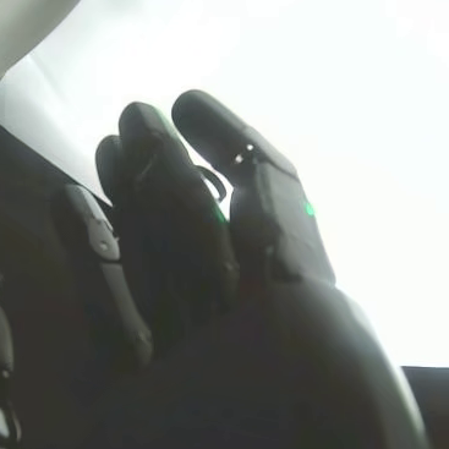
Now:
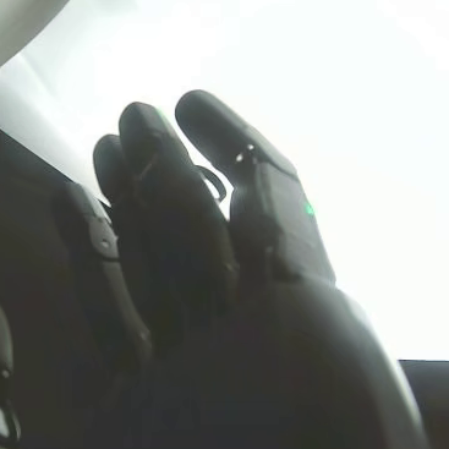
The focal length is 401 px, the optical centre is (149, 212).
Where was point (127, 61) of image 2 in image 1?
[135, 64]
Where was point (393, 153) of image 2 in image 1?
[403, 157]
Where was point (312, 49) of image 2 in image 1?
[322, 52]
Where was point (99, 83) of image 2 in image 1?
[107, 86]
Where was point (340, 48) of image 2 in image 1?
[351, 51]
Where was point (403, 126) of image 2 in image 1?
[414, 130]
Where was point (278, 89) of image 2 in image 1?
[287, 92]
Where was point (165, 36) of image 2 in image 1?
[174, 38]
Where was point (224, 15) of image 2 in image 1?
[233, 17]
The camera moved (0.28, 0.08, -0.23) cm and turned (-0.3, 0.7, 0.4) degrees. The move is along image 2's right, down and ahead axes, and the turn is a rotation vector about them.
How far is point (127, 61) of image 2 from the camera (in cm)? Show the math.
Match in image 1: (135, 64)
Lens distortion: small
With the camera's turn undone = (135, 64) rotated by (0.3, -0.7, -0.4) degrees = (129, 62)
Disparity in x = 129 - 127 = 2 px, too small to triangulate
Depth ~ 50.4 cm
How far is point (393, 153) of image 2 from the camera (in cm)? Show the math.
Match in image 1: (403, 157)
Lens distortion: small
With the camera's turn undone = (403, 157) rotated by (0.3, -0.7, -0.4) degrees = (396, 154)
Disparity in x = 396 - 393 = 3 px, too small to triangulate
Depth ~ 45.8 cm
